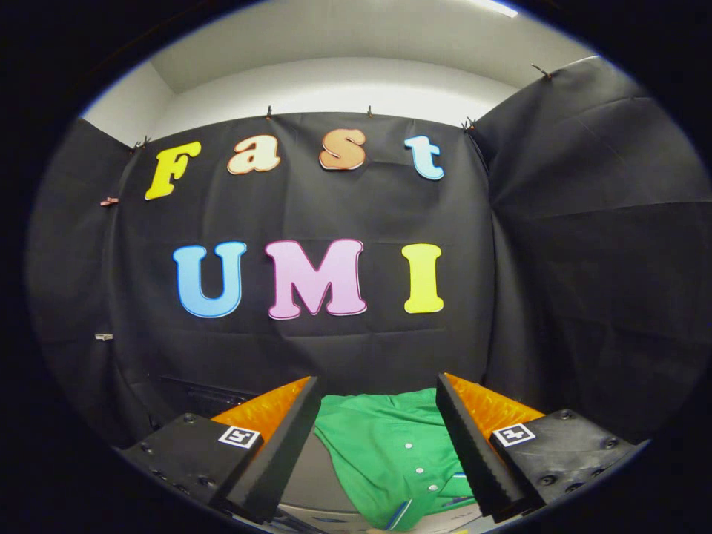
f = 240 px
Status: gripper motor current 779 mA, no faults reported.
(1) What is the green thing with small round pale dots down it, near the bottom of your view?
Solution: It looks like a buttoned garment, probably a shirt.
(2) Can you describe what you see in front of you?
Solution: I see black fabric hung up as a backdrop, with large colourful letters spelling "Fast UMI" on it. Below the letters, a green garment with pale buttons lies on a greyish surface between my two gripper fingers. A pale wall and ceiling show above the fabric.
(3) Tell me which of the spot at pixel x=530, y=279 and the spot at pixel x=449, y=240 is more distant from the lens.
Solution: The spot at pixel x=449, y=240
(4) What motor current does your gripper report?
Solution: 779 mA
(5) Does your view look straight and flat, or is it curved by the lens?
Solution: It is curved by a wide fisheye lens, with dark rounded edges around the view.
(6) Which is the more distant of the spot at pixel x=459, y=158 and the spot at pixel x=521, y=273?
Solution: The spot at pixel x=459, y=158
